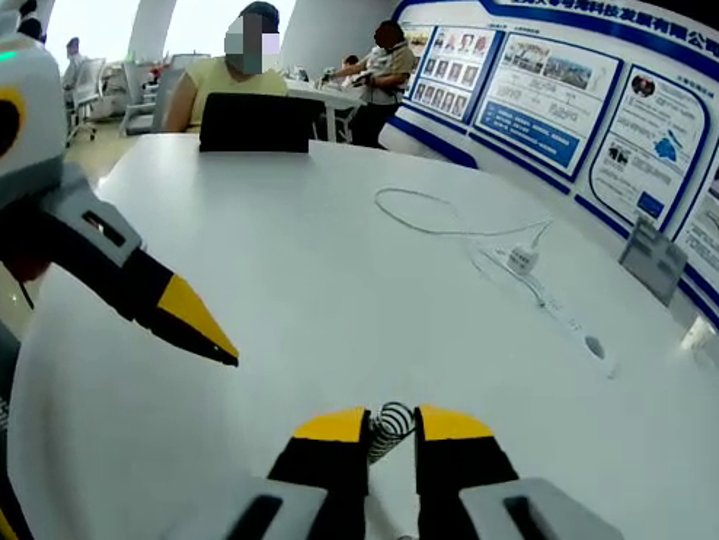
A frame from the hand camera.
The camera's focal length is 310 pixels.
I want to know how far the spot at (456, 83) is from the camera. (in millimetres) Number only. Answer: 2610
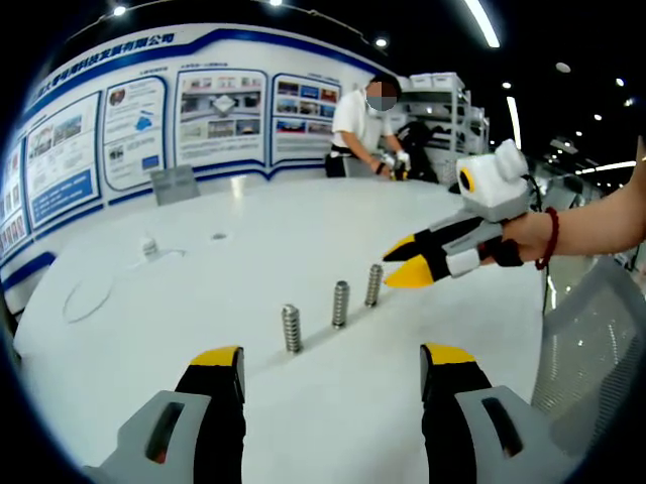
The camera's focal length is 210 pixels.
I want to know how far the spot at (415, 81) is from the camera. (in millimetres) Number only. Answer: 1851
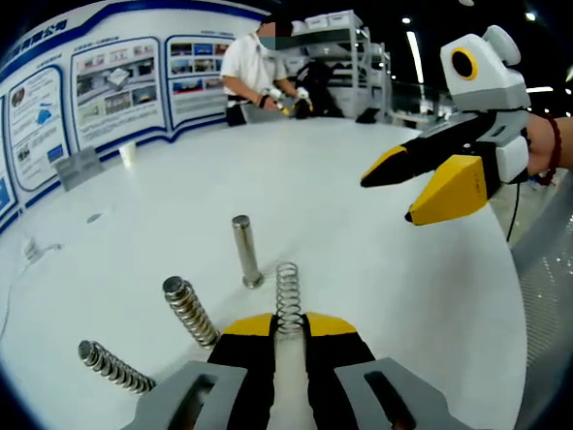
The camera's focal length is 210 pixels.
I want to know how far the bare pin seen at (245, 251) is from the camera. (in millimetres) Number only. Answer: 134
